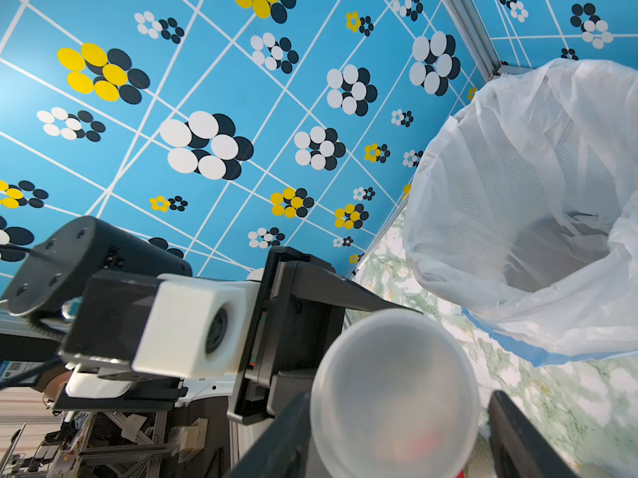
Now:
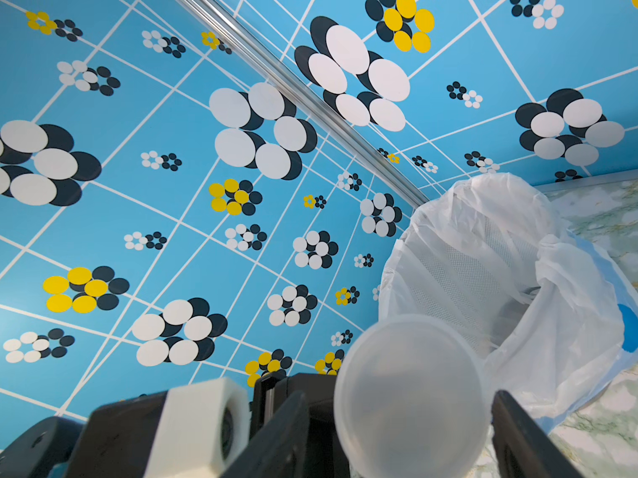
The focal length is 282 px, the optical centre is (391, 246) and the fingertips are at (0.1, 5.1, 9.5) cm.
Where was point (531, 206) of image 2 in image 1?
out of view
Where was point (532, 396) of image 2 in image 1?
[536, 328]
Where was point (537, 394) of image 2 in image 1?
[542, 328]
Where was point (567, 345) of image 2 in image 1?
[599, 303]
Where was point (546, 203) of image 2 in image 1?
out of view
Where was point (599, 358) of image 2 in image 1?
[627, 328]
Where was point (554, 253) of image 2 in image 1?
out of view
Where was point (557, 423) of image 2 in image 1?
[551, 358]
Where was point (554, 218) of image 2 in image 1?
out of view
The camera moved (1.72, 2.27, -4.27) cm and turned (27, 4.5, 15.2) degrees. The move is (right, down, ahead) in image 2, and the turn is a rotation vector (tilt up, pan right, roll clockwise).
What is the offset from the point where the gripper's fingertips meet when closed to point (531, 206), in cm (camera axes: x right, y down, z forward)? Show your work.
Match in image 1: out of view, so can't triangulate
Estimated depth ≈ 28.6 cm
Right of the camera ≈ 14.1 cm
Down from the camera ≈ -3.8 cm
From the fingertips = (right, down, depth) - fingertips = (14.1, -3.8, 28.6) - (0.1, 5.1, 9.5) = (14.0, -8.9, 19.1) cm
If I closed now, would that point be between the fingertips? no
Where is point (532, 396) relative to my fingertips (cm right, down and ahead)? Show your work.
Match in image 1: (536, 328)
Lens distortion: small
Without the rotation = (536, 328) rotated by (-27, -4.5, -15.2) degrees = (581, 445)
Disparity in x = 581 - 532 = 49 px
Pixels from centre = 581 - 391 = 190 px
Depth = (focal length * move right - pixels from centre * move ahead) / disparity = (282 * 1.72 - 190 * (-4.27)) / 49 = (485.04 - (-811.3)) / 49 = 1296.34 / 49 = 26.5 cm
Right of the camera ≈ 13.1 cm
Down from the camera ≈ 13.2 cm
From the fingertips = (right, down, depth) - fingertips = (13.1, 13.2, 26.5) - (0.1, 5.1, 9.5) = (13.0, 8.1, 17.0) cm
If I closed now, would that point be between the fingertips? no
